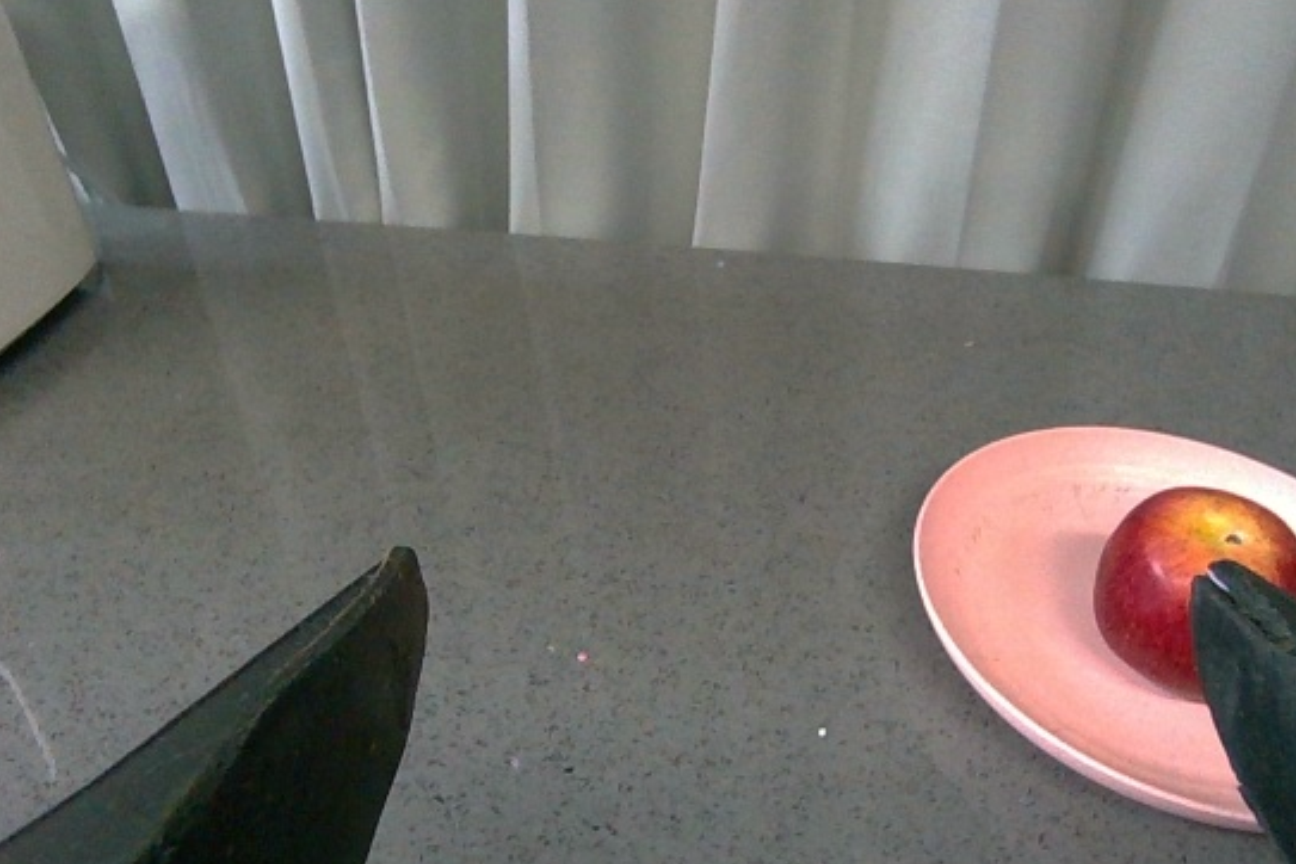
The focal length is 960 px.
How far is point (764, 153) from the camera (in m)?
0.707
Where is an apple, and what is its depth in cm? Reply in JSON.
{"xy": [1168, 578], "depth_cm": 36.1}
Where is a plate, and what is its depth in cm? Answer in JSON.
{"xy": [1015, 564], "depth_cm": 44.8}
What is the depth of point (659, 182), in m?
0.748
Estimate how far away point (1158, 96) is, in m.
0.655
